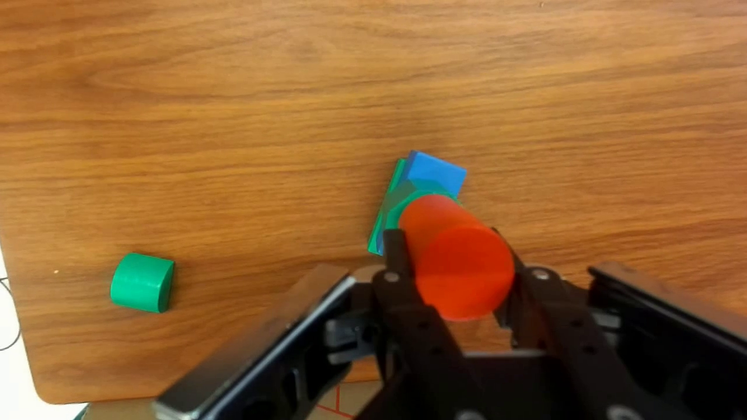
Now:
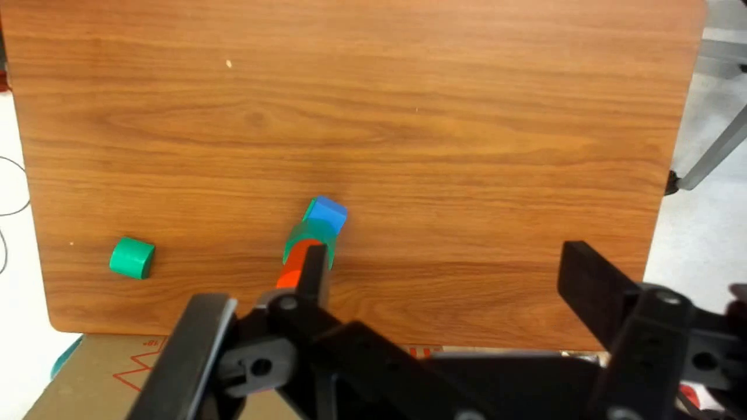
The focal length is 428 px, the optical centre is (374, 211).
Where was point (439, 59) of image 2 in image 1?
out of view
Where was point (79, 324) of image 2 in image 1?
[79, 389]
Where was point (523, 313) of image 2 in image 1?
[729, 301]
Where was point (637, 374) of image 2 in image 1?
on the gripper
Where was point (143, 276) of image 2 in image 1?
[162, 308]
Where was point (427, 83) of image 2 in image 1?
out of view
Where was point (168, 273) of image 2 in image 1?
[196, 299]
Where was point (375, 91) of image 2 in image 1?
out of view
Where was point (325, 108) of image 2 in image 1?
[405, 21]
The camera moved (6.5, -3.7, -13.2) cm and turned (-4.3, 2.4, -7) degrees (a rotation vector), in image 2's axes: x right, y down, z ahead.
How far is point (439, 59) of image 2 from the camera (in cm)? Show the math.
In image 1: out of view, so can't triangulate
Depth by eye ≈ 36.5 cm
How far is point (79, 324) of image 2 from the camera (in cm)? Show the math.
In image 1: (79, 389)
Lens distortion: small
With the camera's turn undone = (79, 389) rotated by (4.3, -2.4, 7) degrees = (42, 319)
Shift in x = 42 - 79 = -37 px
Pixels from centre = 42 - 374 = -332 px
Depth = (focal length × move right - pixels from centre × move ahead) / shift = (428 × 6.5 - (-332) × (-13.2)) / (-37) = (2782 - 4382.4) / (-37) = -1600.4 / (-37) = 43.3 cm
